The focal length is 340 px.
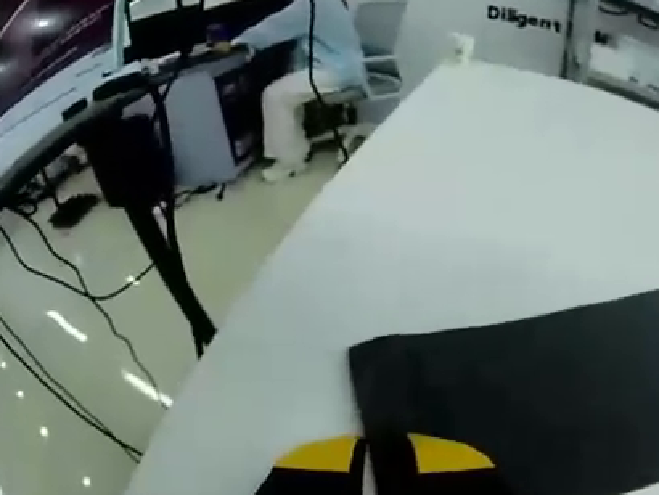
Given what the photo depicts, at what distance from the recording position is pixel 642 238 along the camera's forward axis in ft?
0.644

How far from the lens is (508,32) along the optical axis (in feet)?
5.962

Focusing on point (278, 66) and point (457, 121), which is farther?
point (278, 66)

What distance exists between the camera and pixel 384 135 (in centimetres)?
36.9

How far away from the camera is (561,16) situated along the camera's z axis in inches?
60.98

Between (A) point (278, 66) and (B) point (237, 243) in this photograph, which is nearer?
(B) point (237, 243)

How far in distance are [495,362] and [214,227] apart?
1.774 metres

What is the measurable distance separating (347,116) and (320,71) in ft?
1.887

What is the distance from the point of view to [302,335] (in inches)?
7.02

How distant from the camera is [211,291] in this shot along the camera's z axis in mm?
1410

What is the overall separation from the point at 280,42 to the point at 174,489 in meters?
1.954

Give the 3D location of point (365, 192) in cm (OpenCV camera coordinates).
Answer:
(2.9, -4.6, 27.8)

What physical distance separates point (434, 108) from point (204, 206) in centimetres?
175.2

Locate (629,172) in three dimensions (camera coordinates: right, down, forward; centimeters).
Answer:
(34.5, -10.2, 28.0)

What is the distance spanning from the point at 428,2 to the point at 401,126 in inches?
82.71

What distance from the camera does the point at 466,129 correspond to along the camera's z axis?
370mm

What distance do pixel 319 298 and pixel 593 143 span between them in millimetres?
421

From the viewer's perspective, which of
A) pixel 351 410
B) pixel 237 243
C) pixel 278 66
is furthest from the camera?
pixel 278 66

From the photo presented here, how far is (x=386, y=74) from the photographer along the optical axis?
1791mm

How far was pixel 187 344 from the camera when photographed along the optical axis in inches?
48.79

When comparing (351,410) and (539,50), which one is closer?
(351,410)

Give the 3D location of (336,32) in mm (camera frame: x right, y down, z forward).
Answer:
(-4, -1167, 1592)

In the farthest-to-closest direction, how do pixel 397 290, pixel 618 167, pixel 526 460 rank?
pixel 618 167 → pixel 397 290 → pixel 526 460
